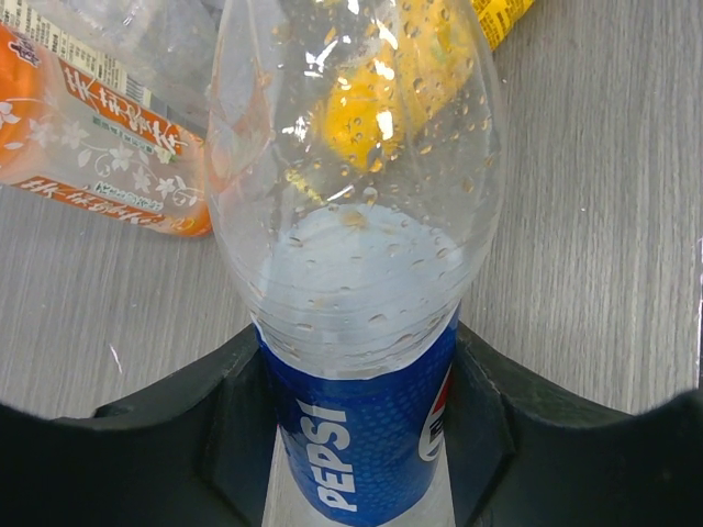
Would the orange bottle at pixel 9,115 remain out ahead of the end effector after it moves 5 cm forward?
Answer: Yes.
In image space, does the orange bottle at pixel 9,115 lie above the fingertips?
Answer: Yes.
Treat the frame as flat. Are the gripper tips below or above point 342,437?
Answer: Above.
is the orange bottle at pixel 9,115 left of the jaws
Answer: Yes.
